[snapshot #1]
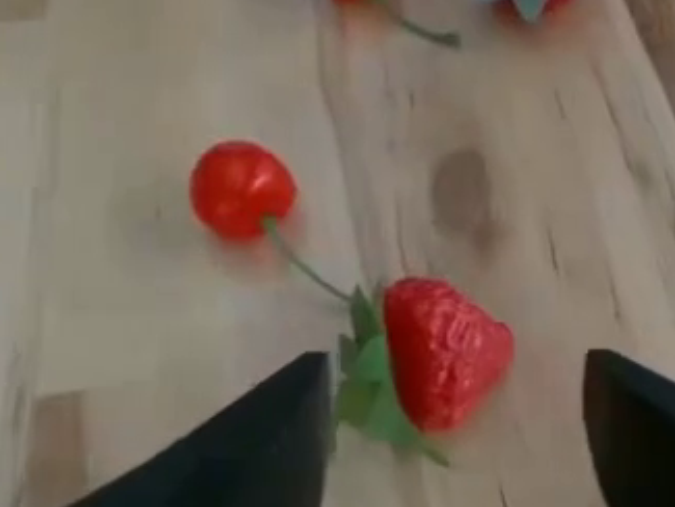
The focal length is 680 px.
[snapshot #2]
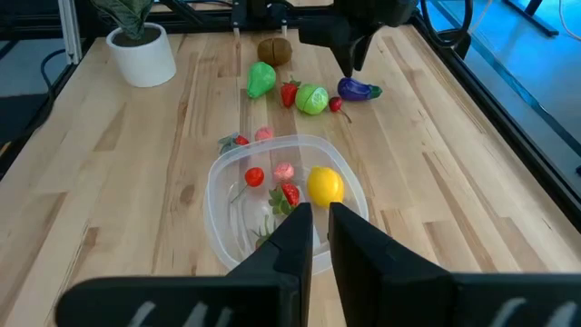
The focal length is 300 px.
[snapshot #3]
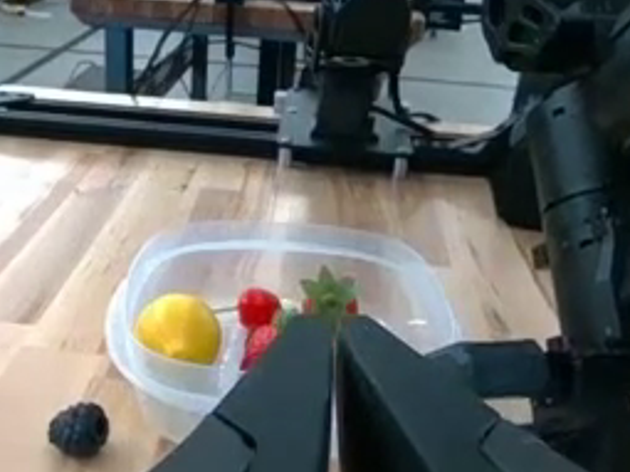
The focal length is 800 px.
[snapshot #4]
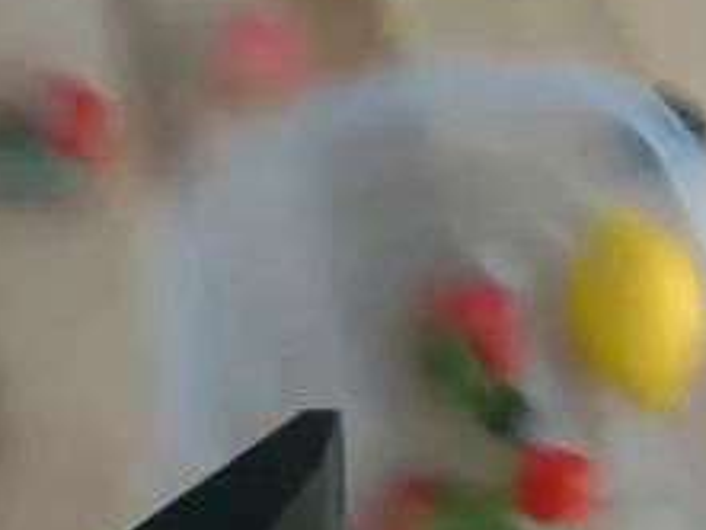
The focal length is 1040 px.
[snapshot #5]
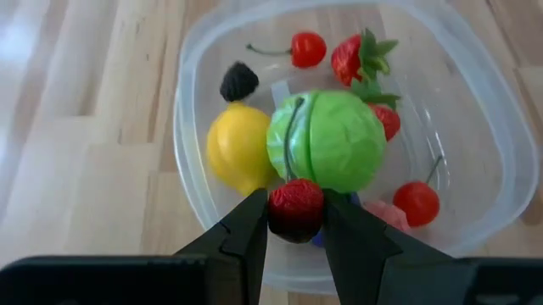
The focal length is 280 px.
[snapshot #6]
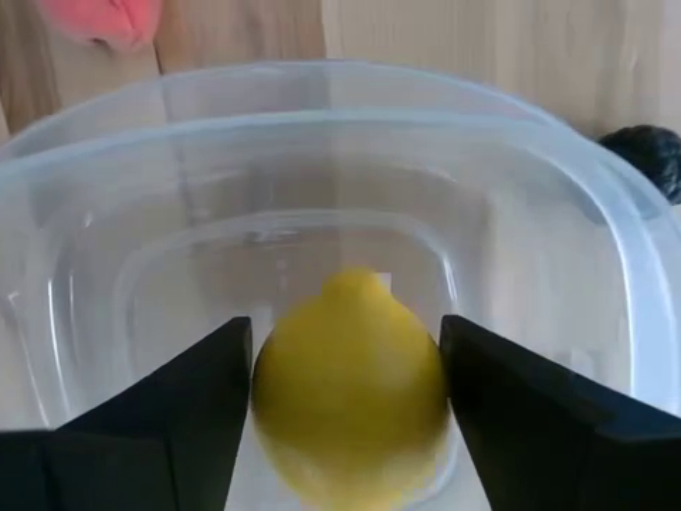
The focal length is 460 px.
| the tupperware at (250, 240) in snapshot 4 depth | 32.2 cm. |
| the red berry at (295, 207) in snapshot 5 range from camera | 9.1 cm. |
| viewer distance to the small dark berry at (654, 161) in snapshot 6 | 12.1 cm. |
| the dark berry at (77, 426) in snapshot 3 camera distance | 35.3 cm. |
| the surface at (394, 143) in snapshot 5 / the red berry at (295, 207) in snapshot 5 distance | 11.9 cm. |
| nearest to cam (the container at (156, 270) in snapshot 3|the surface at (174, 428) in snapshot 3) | The surface at (174, 428) in snapshot 3. |
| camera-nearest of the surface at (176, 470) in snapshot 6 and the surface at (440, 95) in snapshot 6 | The surface at (176, 470) in snapshot 6. |
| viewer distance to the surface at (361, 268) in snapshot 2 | 6.9 cm. |
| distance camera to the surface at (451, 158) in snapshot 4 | 33.4 cm. |
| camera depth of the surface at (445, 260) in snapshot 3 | 59.1 cm. |
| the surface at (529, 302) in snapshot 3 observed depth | 54.4 cm. |
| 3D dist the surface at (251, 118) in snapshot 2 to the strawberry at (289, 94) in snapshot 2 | 7.5 cm. |
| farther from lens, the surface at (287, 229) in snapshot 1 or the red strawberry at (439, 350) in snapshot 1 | The surface at (287, 229) in snapshot 1. |
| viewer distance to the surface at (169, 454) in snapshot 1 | 7.2 cm. |
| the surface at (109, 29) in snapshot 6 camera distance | 9.7 cm. |
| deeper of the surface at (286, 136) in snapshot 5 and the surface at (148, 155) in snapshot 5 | The surface at (148, 155) in snapshot 5. |
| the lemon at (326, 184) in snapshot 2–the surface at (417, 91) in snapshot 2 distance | 32.4 cm. |
